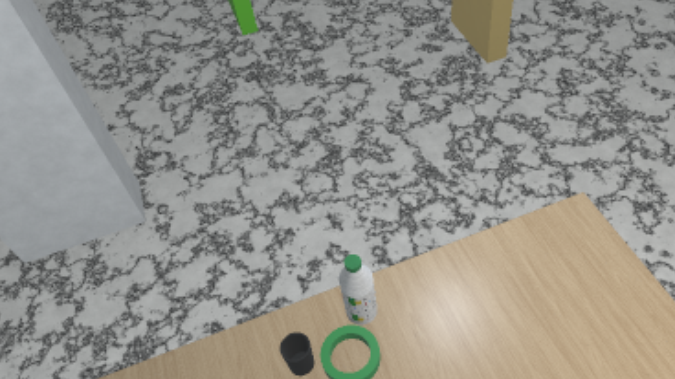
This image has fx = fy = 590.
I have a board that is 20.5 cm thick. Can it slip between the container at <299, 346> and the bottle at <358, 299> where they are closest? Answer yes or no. no
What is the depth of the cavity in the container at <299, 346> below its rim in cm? 7.0 cm
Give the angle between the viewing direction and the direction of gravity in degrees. 39 deg
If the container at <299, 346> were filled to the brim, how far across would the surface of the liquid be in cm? 4.9 cm
